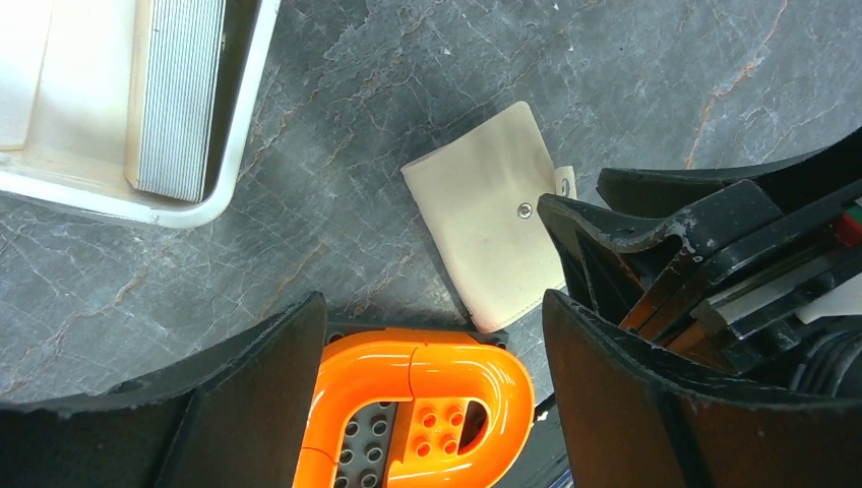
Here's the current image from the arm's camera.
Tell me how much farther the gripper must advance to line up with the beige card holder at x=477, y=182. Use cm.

8.3 cm along the approach axis.

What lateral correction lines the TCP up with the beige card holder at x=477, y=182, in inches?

Probably 0.9 in right.

